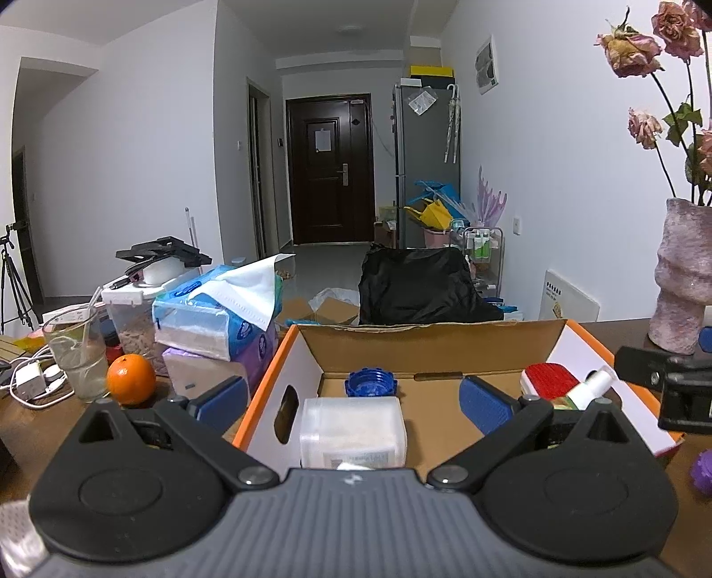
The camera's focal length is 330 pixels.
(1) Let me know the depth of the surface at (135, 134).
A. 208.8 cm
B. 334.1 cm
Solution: A
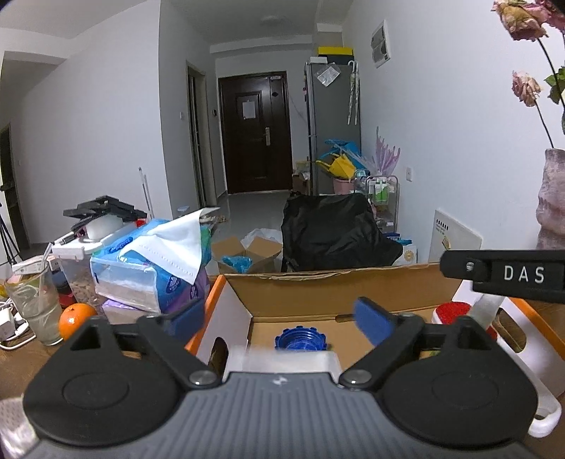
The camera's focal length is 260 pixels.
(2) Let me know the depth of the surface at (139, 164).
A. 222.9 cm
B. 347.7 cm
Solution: A
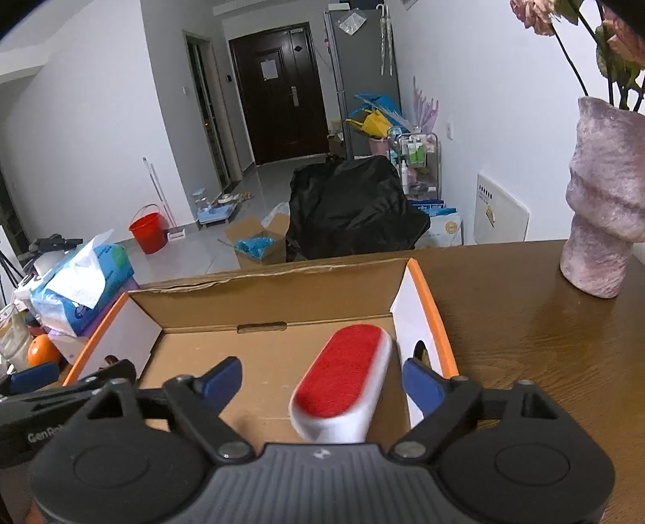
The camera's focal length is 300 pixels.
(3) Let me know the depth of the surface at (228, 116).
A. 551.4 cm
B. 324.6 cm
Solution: B
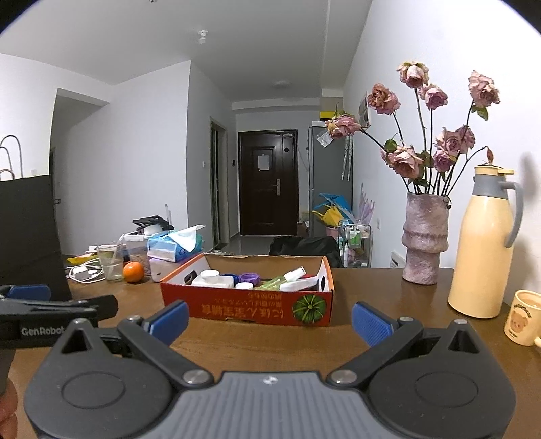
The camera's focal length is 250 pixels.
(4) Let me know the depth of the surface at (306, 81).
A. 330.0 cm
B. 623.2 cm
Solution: A
